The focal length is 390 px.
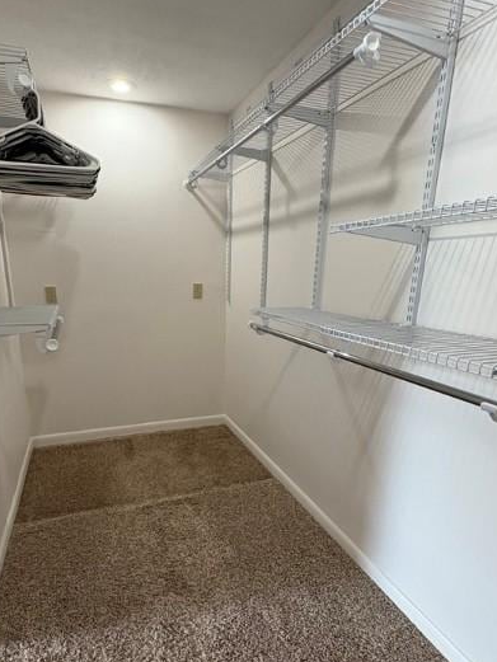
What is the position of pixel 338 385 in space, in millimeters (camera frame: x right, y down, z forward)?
(406, 267, 1826)

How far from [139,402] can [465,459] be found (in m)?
2.23

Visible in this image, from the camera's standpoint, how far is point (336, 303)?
183 centimetres

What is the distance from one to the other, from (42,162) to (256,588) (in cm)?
190

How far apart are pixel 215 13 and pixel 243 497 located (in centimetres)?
228

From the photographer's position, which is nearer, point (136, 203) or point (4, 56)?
point (4, 56)

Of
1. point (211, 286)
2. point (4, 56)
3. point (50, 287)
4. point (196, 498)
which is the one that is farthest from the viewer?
point (211, 286)

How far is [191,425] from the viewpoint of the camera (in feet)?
10.0

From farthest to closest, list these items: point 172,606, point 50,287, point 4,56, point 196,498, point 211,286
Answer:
point 211,286, point 50,287, point 196,498, point 172,606, point 4,56

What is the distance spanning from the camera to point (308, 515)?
201 cm

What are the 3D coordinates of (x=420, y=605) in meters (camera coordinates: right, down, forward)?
(0.63, 1.02, 1.40)

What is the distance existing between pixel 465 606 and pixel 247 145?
7.88ft

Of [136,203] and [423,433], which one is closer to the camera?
[423,433]

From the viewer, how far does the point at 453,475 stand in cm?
129

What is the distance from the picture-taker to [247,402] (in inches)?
109

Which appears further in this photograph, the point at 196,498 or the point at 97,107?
the point at 97,107

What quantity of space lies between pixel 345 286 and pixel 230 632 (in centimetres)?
145

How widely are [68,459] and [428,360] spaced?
2.33 metres

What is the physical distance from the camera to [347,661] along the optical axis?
1237 millimetres

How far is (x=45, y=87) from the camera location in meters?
2.32

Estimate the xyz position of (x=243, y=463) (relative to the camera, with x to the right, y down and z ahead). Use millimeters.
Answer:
(-43, 901, 2524)

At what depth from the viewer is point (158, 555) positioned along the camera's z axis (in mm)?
1636

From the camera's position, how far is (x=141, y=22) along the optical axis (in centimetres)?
176
